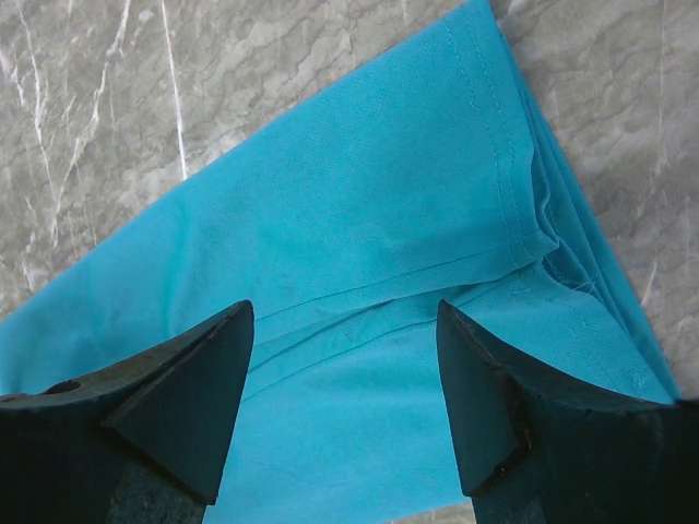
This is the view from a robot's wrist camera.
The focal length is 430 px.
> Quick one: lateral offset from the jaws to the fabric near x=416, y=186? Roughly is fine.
Estimate: 3 centimeters right.
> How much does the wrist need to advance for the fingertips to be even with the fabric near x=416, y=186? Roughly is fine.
About 7 centimeters along the axis.
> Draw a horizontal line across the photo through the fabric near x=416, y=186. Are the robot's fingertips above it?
No.
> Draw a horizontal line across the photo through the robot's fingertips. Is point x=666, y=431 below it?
Yes.
